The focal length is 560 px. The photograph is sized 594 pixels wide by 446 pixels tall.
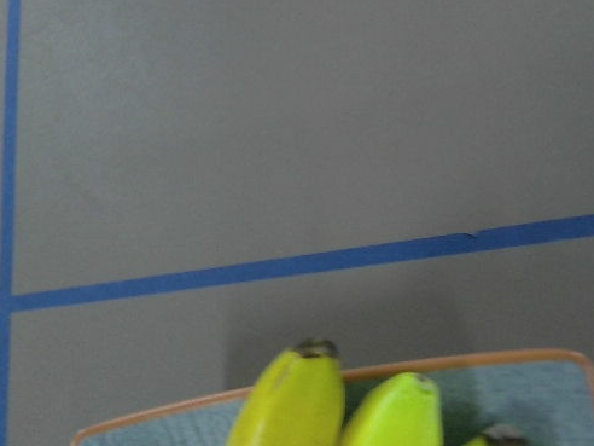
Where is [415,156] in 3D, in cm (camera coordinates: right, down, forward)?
(6.1, -3.4, 28.6)

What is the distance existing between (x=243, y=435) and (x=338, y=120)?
0.17 meters

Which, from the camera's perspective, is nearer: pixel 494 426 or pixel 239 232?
pixel 494 426

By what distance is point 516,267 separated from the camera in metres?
0.27

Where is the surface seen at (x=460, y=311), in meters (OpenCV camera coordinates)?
(0.078, 0.042, 0.269)

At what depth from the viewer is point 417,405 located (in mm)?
196

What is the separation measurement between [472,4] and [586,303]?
0.525ft

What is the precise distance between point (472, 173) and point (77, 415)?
251 mm

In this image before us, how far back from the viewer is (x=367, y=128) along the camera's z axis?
0.29 metres

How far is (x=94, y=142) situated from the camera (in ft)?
1.12

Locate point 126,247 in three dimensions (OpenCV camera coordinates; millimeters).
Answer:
(-98, 14, 325)

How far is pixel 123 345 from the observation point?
0.32 metres

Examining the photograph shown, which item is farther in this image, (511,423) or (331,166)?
(331,166)

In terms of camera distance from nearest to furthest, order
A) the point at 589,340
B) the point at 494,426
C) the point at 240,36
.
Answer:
1. the point at 494,426
2. the point at 589,340
3. the point at 240,36

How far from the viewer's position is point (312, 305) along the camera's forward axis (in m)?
0.29

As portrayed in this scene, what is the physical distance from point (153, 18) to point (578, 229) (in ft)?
0.88

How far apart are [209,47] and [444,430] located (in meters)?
0.24

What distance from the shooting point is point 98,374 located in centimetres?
31.7

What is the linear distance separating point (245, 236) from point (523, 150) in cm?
14.9

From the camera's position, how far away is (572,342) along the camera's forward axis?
0.25 m

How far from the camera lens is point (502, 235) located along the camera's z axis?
0.27 m

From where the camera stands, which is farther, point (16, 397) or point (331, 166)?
point (16, 397)

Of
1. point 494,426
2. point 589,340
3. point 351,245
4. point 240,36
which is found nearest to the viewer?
point 494,426
